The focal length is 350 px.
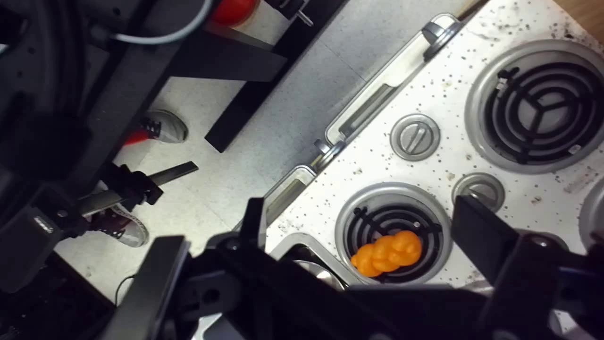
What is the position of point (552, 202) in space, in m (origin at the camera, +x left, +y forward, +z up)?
(-0.269, 0.371, -0.035)

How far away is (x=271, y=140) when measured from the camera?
3.351ft

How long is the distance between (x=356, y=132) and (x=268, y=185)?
2.211 ft

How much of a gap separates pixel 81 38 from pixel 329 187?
0.941ft

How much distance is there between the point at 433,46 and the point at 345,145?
146 mm

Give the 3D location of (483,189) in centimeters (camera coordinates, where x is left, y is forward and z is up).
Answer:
(-19.8, 37.7, -2.0)

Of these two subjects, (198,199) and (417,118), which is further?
(198,199)

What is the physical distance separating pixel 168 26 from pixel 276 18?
710mm

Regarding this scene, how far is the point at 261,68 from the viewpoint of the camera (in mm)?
736

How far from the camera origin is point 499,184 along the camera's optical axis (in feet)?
1.23

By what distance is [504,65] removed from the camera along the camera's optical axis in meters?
0.34

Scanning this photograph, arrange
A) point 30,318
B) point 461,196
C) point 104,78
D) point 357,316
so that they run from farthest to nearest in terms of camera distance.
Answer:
point 30,318 → point 104,78 → point 461,196 → point 357,316

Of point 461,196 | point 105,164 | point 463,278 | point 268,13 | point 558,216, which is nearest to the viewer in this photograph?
point 461,196

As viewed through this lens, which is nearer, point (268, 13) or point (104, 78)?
point (104, 78)

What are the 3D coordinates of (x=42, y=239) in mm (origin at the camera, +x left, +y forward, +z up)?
(272, 364, -73)

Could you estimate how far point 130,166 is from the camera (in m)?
1.15

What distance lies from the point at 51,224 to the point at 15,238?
94 mm

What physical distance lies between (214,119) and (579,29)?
89.5cm

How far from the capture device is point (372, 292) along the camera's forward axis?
93 millimetres

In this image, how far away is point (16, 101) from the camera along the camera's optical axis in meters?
0.32

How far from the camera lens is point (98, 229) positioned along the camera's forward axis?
1.12 m

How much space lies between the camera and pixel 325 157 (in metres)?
0.45

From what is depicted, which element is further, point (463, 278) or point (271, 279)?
point (463, 278)
